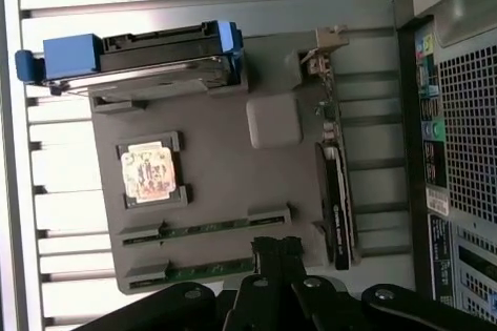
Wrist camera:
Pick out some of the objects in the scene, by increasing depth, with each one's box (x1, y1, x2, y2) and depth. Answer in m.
- gray square block: [246, 92, 303, 149]; 0.229 m
- gray plastic board: [94, 34, 327, 293]; 0.363 m

